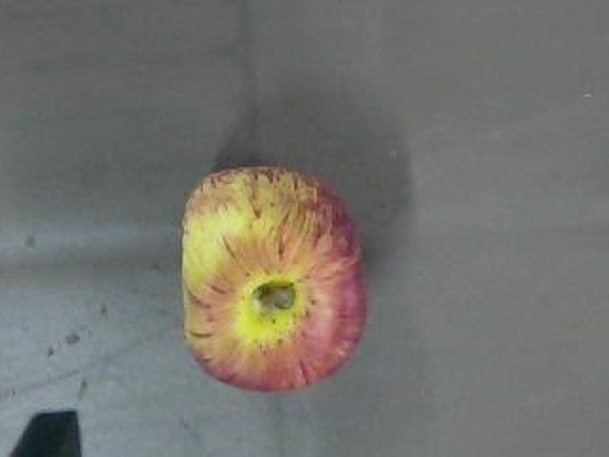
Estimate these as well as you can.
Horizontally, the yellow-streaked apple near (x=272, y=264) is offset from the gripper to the left.
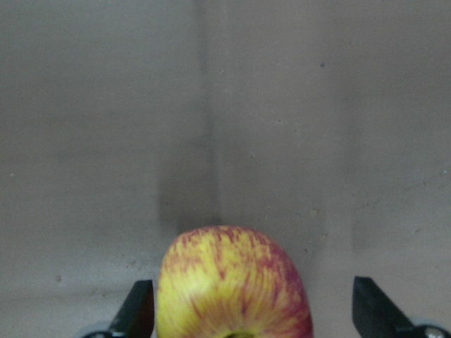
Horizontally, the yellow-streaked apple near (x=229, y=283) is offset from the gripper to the left.
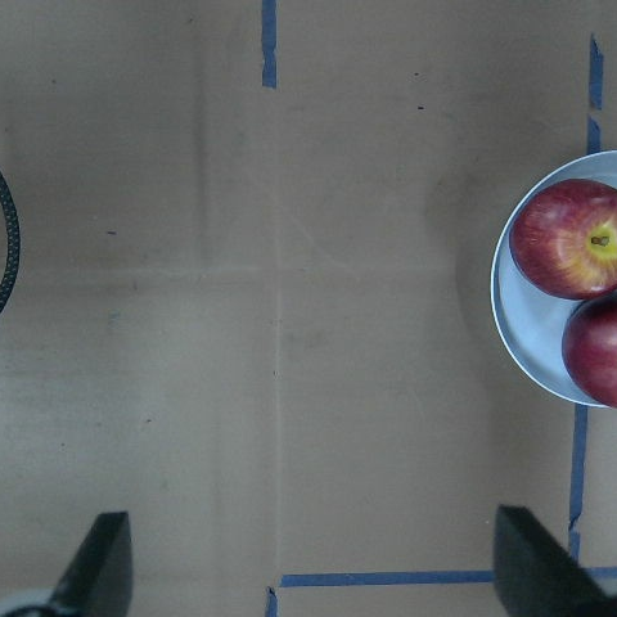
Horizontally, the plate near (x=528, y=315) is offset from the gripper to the right.
